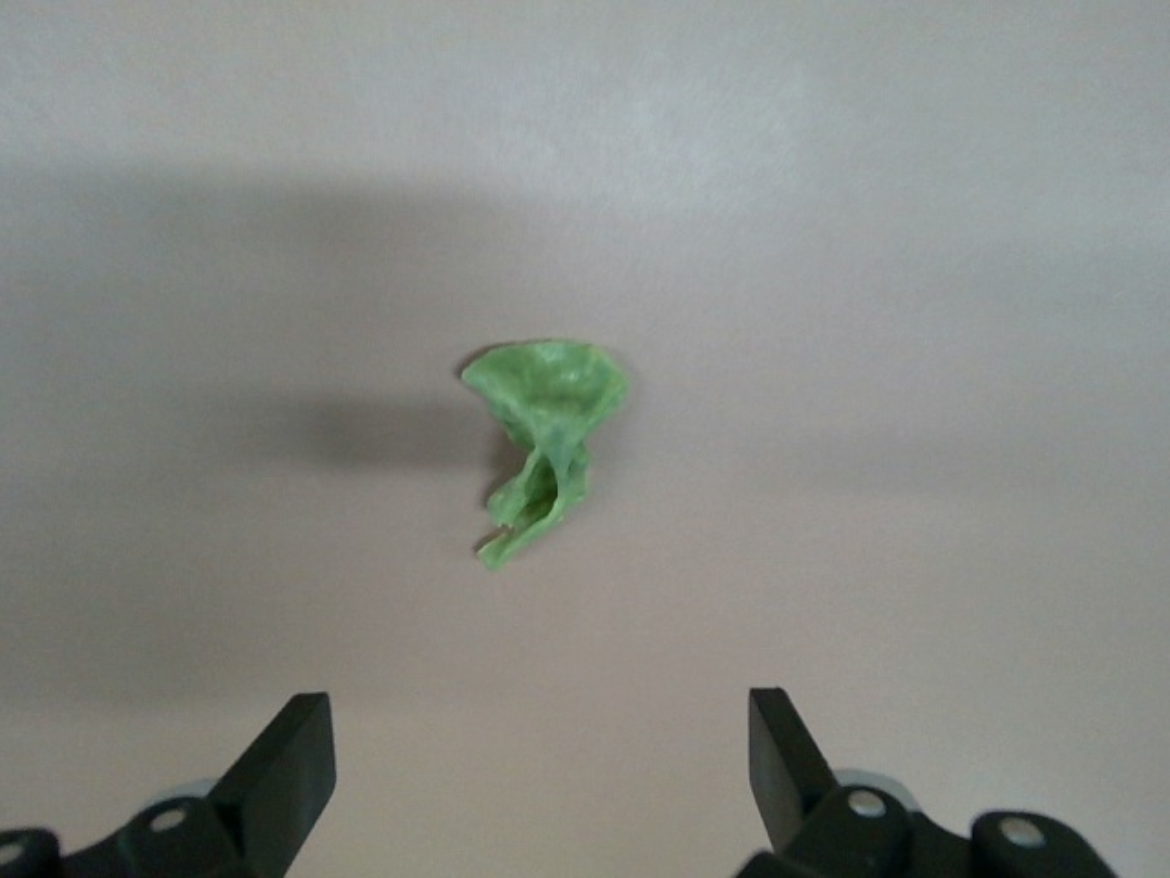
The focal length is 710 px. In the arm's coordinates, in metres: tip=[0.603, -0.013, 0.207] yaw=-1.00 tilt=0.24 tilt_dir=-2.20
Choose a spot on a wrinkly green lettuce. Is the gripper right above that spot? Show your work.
Wrinkly green lettuce: pixel (551, 392)
Spot straight below the gripper: (527, 433)
Offset right in the image ≈ 0.013 m
Offset up in the image ≈ 0.020 m
Image right, in the arm's axes = (cos(yaw), sin(yaw)) = (cos(-1.00), sin(-1.00)) = (0.540, -0.841)
Image up, in the arm's axes = (-sin(yaw), cos(yaw)) = (0.841, 0.540)
Move = offset right × image right + offset up × image up = 0.013 × (0.540, -0.841) + 0.020 × (0.841, 0.540) = (0.024, 0.000) m
Target = tip + move = (0.603, -0.013) + (0.024, 0.000) = (0.627, -0.013) m
Length of the move = √(0.024² + 0.000²) = 0.024 m
Lined up (within 0.02 m)? 0.024 ≥ 0.02, so no
